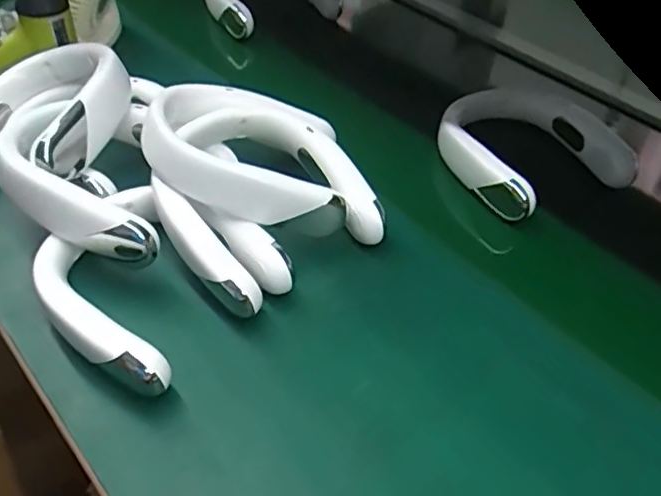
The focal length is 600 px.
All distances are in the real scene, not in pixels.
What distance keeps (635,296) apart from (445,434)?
1.192 ft

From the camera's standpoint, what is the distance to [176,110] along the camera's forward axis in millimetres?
633

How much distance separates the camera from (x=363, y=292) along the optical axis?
23.15 inches

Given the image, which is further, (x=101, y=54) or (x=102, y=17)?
(x=102, y=17)

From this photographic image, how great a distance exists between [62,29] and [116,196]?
10.28 inches

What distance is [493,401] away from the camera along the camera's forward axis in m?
0.507

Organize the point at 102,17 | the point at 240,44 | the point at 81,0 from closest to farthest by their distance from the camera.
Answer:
the point at 81,0
the point at 102,17
the point at 240,44

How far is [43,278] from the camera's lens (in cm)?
51.2

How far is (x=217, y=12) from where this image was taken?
96.7cm

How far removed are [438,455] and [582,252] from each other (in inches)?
15.80

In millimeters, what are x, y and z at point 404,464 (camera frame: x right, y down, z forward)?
(58, 169, 468)

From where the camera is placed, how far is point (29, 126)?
59.0 cm

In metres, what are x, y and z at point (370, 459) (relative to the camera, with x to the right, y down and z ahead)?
(0.031, 0.165, 0.470)

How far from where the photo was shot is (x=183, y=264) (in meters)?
0.550

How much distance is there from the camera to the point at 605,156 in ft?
2.327

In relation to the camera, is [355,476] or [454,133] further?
[454,133]

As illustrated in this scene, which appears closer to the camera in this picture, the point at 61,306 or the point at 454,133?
the point at 61,306

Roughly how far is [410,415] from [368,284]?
146 mm

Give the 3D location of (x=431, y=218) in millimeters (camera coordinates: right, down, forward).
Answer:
(118, -34, 700)

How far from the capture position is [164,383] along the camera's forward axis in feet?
1.558

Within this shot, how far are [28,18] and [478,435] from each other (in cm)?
65.0

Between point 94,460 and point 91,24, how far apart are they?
613 mm

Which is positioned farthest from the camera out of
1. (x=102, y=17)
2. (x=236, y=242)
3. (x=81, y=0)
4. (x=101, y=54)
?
(x=102, y=17)
